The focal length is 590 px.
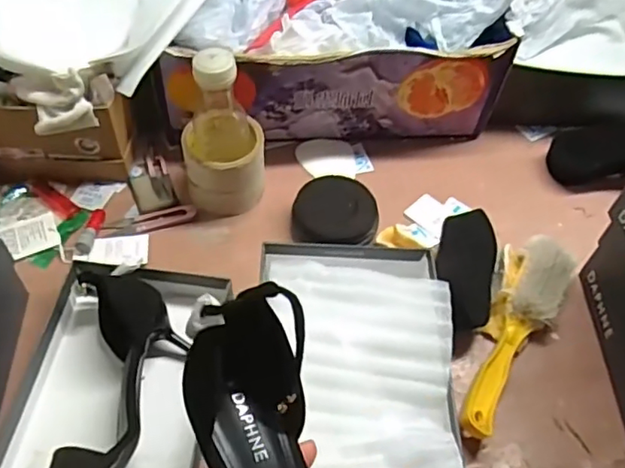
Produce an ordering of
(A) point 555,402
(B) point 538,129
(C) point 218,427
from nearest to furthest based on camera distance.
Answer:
(C) point 218,427, (A) point 555,402, (B) point 538,129

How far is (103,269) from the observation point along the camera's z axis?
56.9 centimetres

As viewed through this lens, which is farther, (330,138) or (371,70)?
(330,138)

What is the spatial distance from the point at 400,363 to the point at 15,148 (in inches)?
18.73

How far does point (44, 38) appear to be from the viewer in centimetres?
59.4

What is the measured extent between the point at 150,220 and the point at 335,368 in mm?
290

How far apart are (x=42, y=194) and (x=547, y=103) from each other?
60.8cm

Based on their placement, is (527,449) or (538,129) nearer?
(527,449)

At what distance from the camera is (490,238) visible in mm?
624

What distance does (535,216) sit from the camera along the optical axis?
686 millimetres

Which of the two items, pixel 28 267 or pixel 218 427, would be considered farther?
pixel 28 267

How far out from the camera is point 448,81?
2.198 feet

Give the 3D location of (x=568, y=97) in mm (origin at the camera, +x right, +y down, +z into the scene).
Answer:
(303, -163, 724)

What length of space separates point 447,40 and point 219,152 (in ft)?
0.920

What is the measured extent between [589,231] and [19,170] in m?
0.655

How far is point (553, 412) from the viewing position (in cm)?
55.6

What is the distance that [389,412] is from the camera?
47.0 centimetres

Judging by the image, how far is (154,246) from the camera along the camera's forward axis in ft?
2.079

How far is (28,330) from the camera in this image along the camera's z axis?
574mm

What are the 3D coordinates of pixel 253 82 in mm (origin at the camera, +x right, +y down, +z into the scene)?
(-64, -164, 635)

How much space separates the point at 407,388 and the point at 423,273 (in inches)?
4.66

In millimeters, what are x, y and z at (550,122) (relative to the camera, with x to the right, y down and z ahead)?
(295, -140, 755)

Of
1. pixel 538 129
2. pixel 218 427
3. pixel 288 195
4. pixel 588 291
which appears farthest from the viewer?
pixel 538 129
